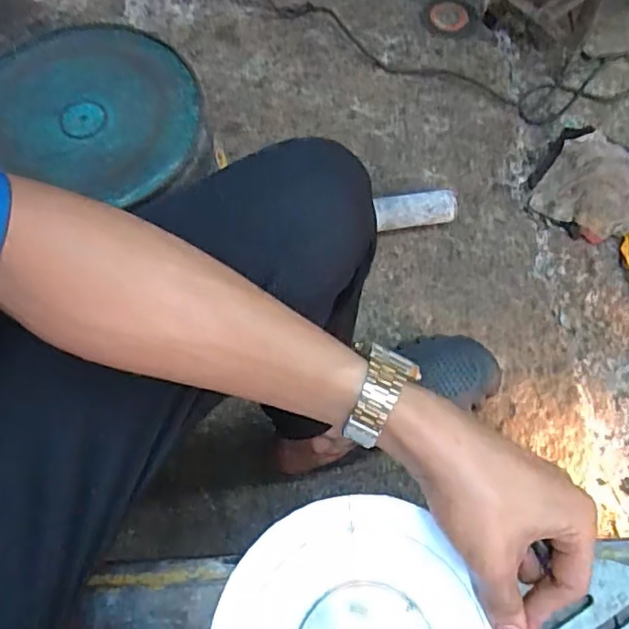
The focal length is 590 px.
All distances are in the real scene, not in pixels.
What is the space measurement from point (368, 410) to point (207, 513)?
1.818 feet

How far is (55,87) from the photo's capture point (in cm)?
64.3

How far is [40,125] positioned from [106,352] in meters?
0.430

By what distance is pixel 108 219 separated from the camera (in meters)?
0.297

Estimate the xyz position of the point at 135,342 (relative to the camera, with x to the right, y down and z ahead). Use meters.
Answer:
(-0.086, 0.014, 0.289)

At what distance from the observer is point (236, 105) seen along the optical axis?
103.1 centimetres

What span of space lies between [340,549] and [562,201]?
32.79 inches

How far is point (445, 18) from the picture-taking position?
1.140 m

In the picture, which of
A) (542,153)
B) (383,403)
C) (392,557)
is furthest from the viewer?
(542,153)

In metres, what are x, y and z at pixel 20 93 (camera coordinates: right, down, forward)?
(-0.315, -0.236, 0.645)

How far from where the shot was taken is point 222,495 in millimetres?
777

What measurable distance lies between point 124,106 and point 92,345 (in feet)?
1.363

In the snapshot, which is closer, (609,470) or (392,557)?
(392,557)

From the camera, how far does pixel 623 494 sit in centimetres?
81.2

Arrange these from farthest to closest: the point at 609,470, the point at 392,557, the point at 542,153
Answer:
the point at 542,153 > the point at 609,470 > the point at 392,557

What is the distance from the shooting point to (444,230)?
0.957 metres

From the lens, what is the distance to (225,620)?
0.315 metres

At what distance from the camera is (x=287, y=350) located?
0.953 ft

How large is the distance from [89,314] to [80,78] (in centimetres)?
46.1

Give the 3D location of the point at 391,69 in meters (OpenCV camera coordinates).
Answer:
(0.136, -0.427, 1.046)

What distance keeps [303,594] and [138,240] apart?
204mm

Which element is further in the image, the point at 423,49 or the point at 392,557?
the point at 423,49

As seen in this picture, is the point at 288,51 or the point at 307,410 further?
the point at 288,51
